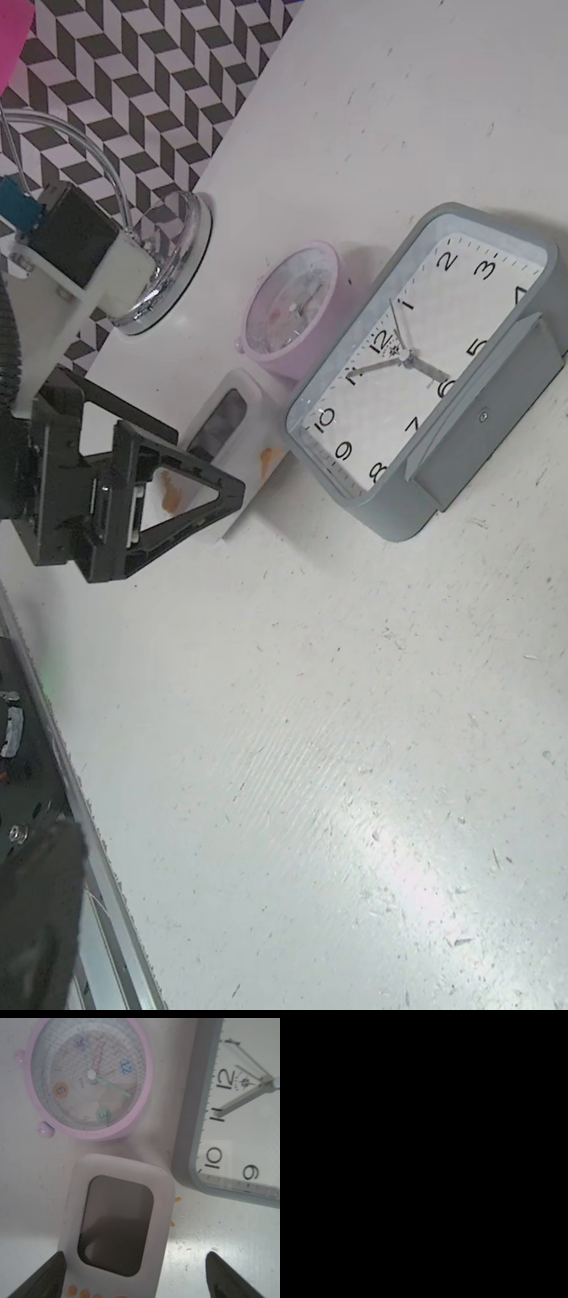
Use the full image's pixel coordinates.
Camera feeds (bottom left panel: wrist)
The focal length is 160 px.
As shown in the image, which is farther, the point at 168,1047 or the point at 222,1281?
the point at 168,1047

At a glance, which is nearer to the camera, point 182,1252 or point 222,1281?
point 222,1281

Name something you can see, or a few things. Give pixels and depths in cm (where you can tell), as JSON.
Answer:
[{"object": "white digital clock", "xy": [117, 1219]}, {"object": "grey rectangular clock", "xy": [254, 1115], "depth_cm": 12.9}, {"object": "pink round clock", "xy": [90, 1079], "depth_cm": 12.6}]

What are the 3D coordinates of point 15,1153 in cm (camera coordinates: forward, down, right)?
(13.1, -0.3, -11.3)

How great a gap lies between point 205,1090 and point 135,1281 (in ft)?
0.393

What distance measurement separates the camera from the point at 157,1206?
0.089 meters

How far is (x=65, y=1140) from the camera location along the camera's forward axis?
0.132m

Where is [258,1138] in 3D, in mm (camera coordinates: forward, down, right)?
(131, -14, 89)

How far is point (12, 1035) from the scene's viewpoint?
0.132 metres

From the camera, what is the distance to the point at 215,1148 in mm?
132

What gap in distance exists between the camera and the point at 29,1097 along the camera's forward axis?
131 millimetres

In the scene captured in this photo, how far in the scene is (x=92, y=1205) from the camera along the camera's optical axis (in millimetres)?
88

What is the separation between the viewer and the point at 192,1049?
0.131 m

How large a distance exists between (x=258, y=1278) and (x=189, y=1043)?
19.0cm

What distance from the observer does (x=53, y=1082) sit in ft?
0.406

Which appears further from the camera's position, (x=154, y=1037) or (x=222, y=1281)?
(x=154, y=1037)

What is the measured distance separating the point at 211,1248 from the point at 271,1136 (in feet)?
0.313
